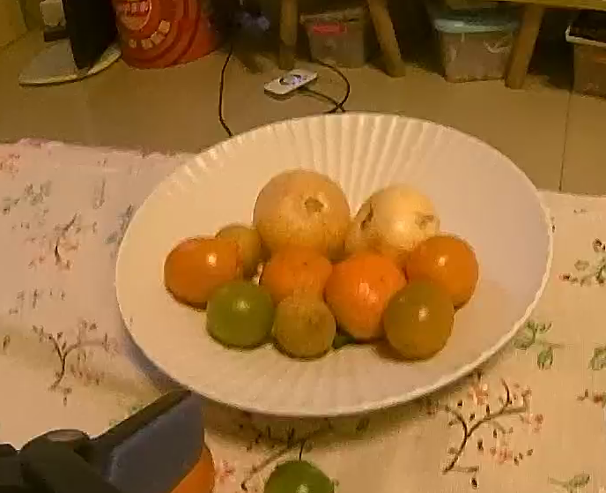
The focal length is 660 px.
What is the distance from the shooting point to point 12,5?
5.605 ft

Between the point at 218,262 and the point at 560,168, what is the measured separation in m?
0.769

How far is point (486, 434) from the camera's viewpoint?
0.829 ft

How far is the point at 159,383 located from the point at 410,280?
12.3 centimetres

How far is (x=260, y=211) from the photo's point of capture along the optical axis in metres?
0.331

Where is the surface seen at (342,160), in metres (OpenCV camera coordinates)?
(0.022, -0.050, 0.380)

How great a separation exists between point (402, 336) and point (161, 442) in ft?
0.533

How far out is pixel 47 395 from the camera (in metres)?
0.311

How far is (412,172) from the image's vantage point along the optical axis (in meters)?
0.365

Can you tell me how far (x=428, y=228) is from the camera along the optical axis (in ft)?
0.988

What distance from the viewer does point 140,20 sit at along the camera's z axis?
1314mm

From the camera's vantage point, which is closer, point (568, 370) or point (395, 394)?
point (395, 394)

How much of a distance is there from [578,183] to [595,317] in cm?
66.8

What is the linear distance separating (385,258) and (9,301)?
0.216 meters

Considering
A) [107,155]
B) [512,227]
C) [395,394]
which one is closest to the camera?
[395,394]

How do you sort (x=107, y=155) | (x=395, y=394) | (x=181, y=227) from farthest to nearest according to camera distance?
(x=107, y=155) → (x=181, y=227) → (x=395, y=394)

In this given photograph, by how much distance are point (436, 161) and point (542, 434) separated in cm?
16.8

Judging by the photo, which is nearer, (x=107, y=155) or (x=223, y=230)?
(x=223, y=230)

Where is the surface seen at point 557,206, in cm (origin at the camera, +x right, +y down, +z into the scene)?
(14.7, -2.3, 35.9)

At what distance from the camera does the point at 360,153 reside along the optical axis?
37.7cm

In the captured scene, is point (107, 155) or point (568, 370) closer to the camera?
point (568, 370)

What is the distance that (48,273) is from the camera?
1.205ft

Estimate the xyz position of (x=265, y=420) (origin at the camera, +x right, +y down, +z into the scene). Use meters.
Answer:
(-0.018, 0.075, 0.280)
